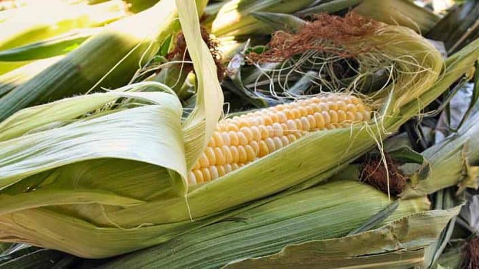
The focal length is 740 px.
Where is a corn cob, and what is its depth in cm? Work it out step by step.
Location: (272, 132)
Edge pixels: (188, 174), (359, 99)
Size in the image = √((359 − 188)² + (174 − 99)²) = 187 px
True size ≈ 13.0 cm
Distance = focal length × true size / size in the image = 740 × 13.0 / 187 = 51.4 cm
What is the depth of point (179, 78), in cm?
57.2
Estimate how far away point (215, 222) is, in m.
0.479
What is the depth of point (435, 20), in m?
0.711
